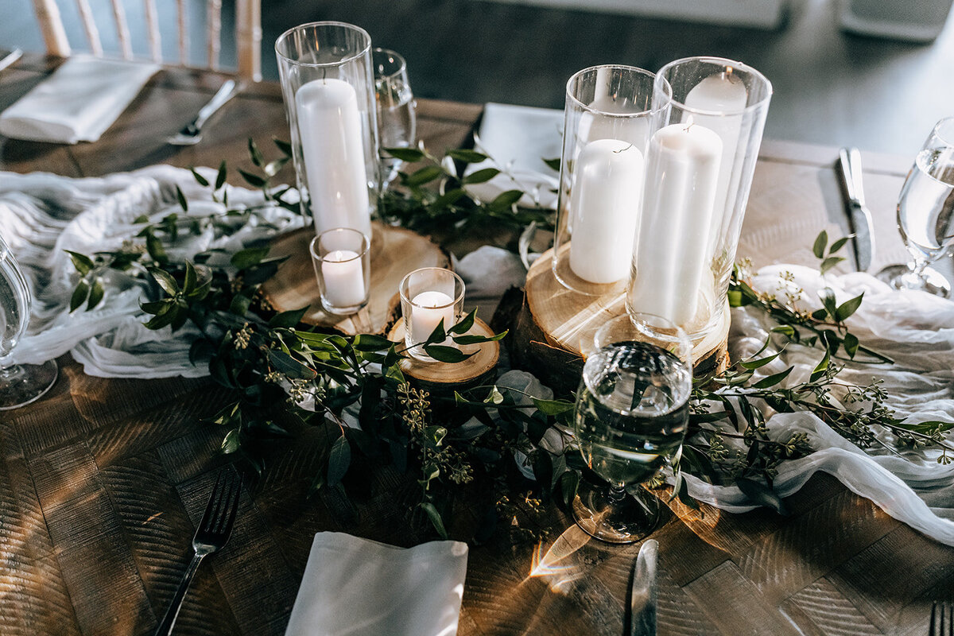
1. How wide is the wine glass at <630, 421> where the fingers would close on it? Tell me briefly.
Around 9.0 cm, I'd say.
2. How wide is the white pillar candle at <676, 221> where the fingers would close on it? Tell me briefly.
Around 6.3 cm, I'd say.
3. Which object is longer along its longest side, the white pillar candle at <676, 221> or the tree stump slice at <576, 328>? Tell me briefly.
The tree stump slice, in real size.
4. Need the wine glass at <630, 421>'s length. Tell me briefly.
18.5 cm or so.
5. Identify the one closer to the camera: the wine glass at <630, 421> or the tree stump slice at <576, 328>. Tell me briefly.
Going with the wine glass.
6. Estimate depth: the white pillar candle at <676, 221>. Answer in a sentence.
The white pillar candle at <676, 221> sits about 93.7 cm away.
